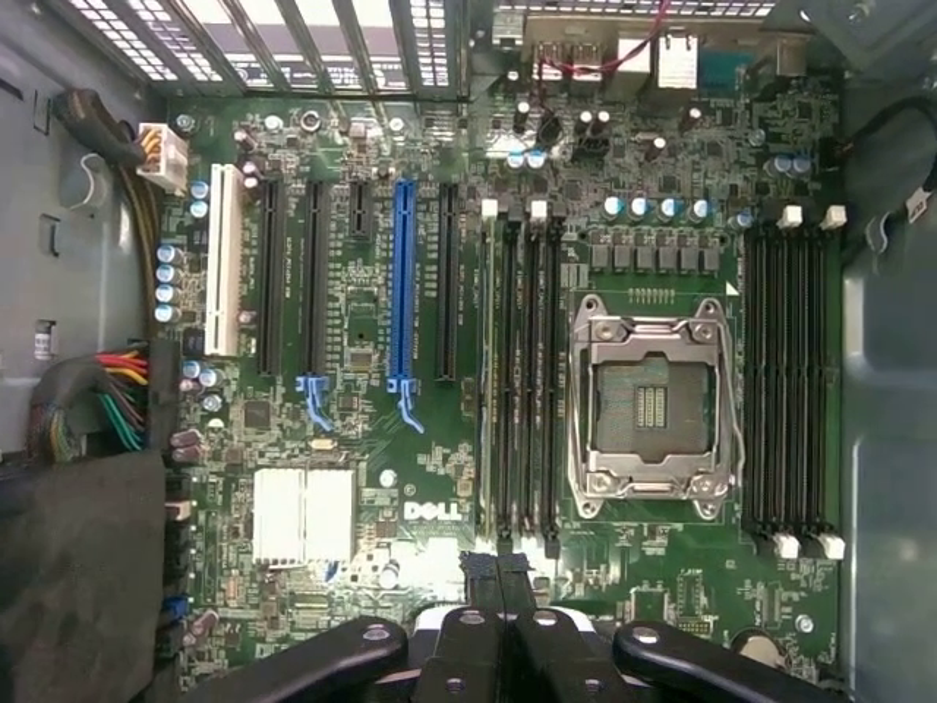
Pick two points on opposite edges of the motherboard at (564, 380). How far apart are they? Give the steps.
Physical size ~ 30.7 cm
Endpoints: (184, 383), (838, 378)
Size in the image = sqrt((838 - 184)**2 + (383 - 378)**2) = 654 px
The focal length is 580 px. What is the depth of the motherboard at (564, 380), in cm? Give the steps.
Depth = focal length * physical size / size in the image = 580 * 30.7 / 654 = 27.2 cm
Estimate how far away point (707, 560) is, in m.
0.271
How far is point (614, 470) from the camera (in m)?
0.268
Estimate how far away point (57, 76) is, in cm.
21.5
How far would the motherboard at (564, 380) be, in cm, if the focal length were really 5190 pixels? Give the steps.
Depth = focal length * physical size / size in the image = 5190 * 30.7 / 654 = 243.6 cm
